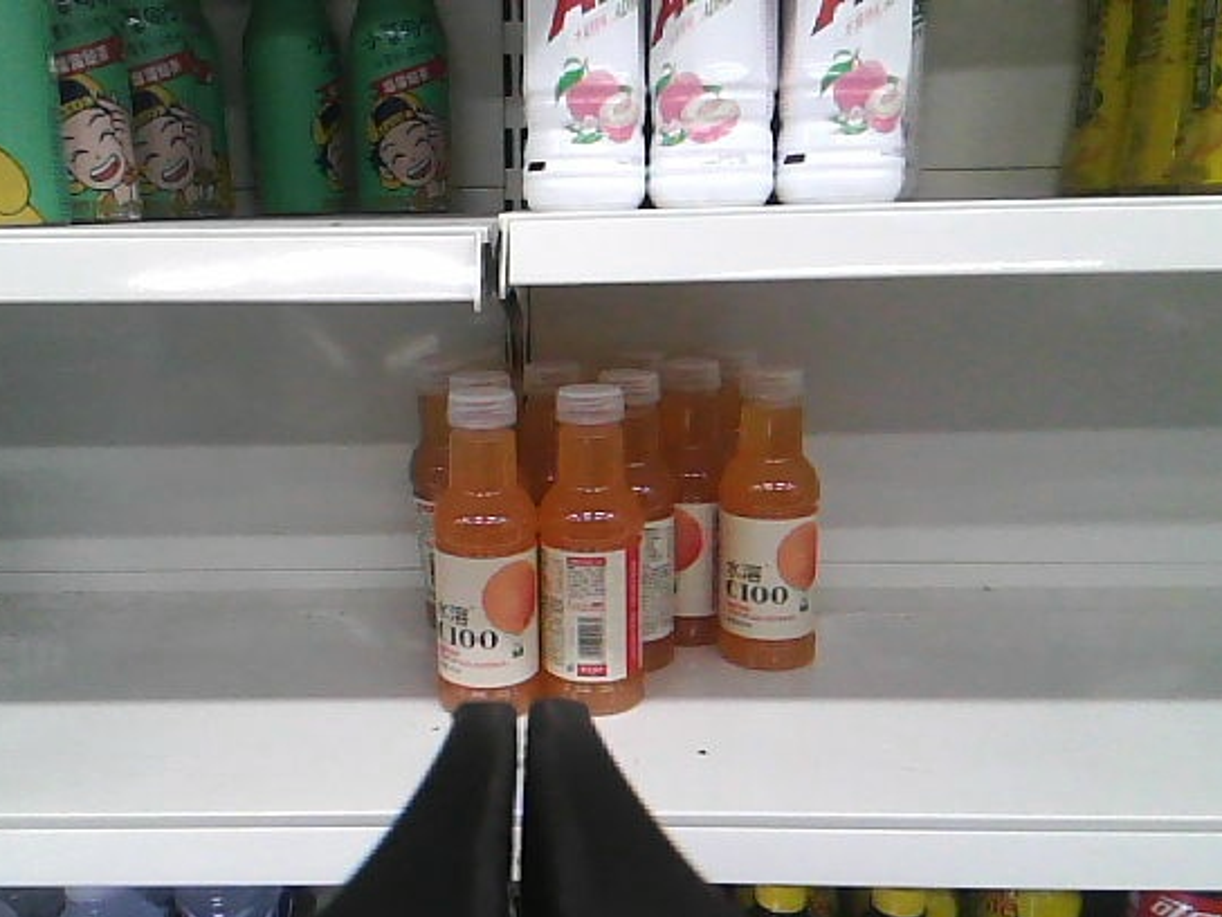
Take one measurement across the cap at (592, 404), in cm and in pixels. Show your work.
Physical size ≈ 3.8 cm
Edges: (558, 404), (623, 404)
Size in the image = 623 − 558 = 65 px
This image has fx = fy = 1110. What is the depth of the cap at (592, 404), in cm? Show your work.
Distance from the camera = focal length × physical size ÷ size in the image = 1110 × 3.8 ÷ 65 = 64.9 cm
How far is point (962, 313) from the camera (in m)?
0.824
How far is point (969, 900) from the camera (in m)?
0.744
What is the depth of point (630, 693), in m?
0.675
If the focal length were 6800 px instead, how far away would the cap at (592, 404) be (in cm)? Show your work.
Distance from the camera = focal length × physical size ÷ size in the image = 6800 × 3.8 ÷ 65 = 397.5 cm
